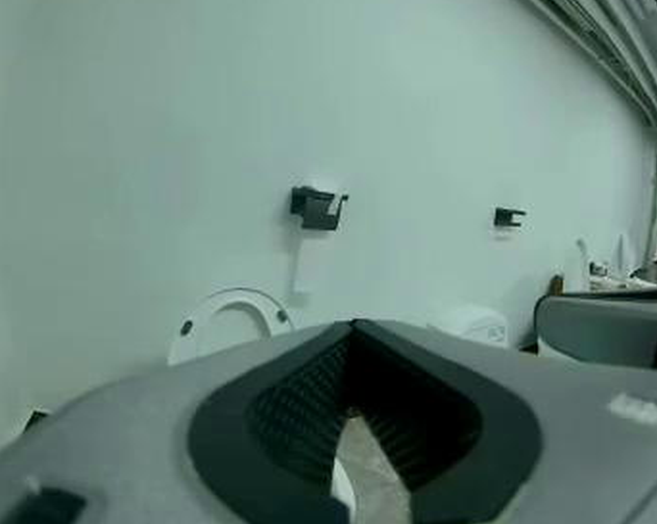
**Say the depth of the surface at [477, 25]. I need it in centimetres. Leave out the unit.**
106.0

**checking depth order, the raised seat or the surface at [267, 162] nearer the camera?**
raised seat

